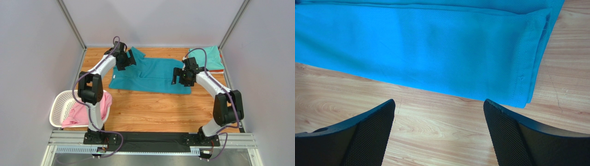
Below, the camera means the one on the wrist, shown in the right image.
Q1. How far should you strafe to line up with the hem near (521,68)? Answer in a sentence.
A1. The lateral move that lines the hand up with the hem near (521,68) is 10.4cm to the right.

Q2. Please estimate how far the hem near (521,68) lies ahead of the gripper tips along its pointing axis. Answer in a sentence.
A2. The forward offset of the hem near (521,68) from the gripper's fingertips along the gripper's pointing direction is 5.2cm.

